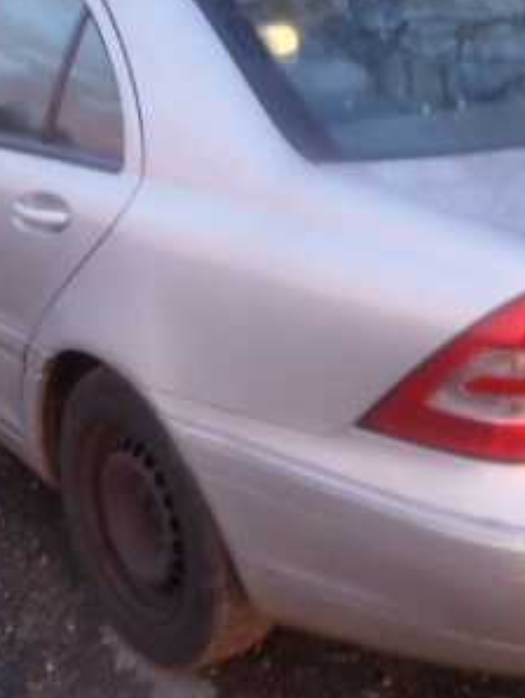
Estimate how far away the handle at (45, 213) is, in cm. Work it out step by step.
Edges: (11, 207), (72, 216)
Real size ~ 11.5 cm
Size in the image = sqrt((72 - 11)**2 + (216 - 207)**2) = 62 px
Focal length ~ 1210 px
Depth = focal length * real size / size in the image = 1210 * 11.5 / 62 = 224.4 cm
